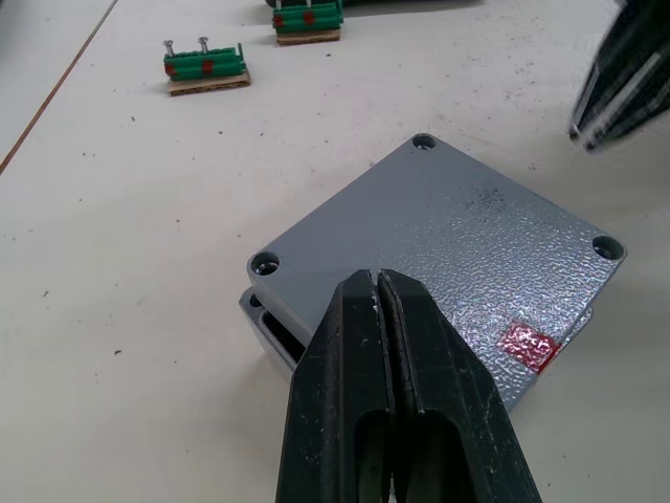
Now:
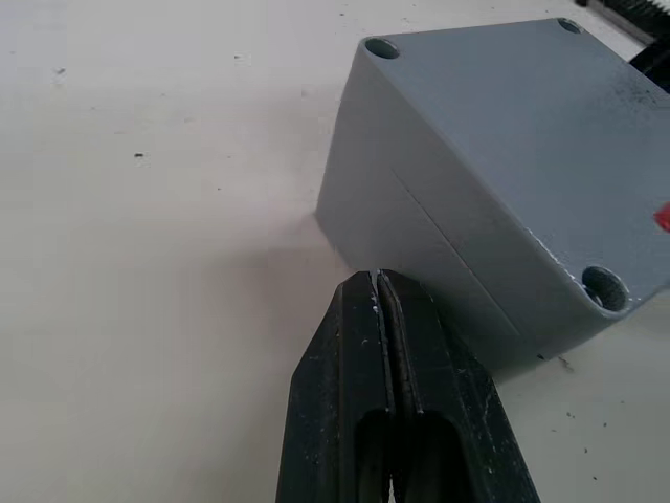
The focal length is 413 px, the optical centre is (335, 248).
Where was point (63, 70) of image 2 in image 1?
[46, 296]
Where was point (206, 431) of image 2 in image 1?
out of view
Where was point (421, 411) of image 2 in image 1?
on the gripper
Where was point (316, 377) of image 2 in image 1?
on the gripper
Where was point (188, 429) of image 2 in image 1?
out of view
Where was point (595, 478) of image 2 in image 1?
out of view
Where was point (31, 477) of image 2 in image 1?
out of view
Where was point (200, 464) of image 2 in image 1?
out of view
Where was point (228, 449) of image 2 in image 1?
out of view
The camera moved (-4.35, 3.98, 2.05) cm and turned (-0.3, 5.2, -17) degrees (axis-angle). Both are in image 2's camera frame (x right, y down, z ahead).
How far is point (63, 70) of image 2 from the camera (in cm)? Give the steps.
In image 1: (46, 296)
Lens distortion: small
Without the rotation = (46, 296) rotated by (0.3, -5.2, 17) degrees = (-15, 199)
Parallax in y = 199 - 70 = 129 px
Pixels from centre = 199 - 248 = -49 px
Depth = (focal length * move down - pixels from centre * move ahead) / parallax = (413 * 3.98 - (-49) * 2.05) / 129 = (1643.74 - (-100.45)) / 129 = 1744.19 / 129 = 13.5 cm
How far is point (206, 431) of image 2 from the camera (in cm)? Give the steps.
In image 1: out of view, so can't triangulate
Depth ~ 8.3 cm
